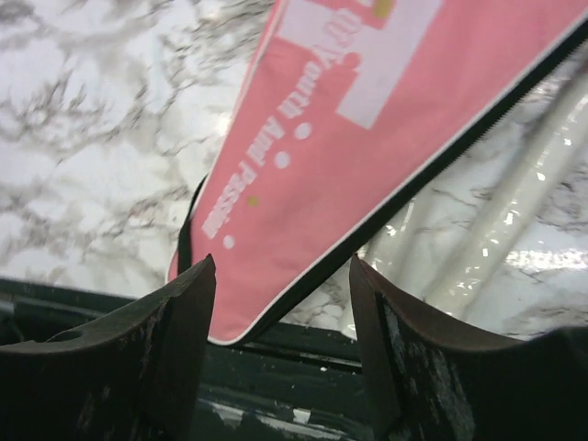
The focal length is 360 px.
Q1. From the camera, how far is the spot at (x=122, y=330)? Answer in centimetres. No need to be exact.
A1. It's roughly 8 cm from the lens.

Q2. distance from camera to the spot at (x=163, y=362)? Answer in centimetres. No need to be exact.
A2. Depth: 9 cm.

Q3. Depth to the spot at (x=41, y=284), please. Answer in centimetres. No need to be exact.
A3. Estimated at 44 cm.

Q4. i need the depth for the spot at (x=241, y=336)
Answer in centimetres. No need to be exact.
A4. Around 29 cm.

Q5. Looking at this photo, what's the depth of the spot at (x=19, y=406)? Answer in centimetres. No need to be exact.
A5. The depth is 5 cm.

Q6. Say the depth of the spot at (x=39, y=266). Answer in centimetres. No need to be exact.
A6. Around 43 cm.

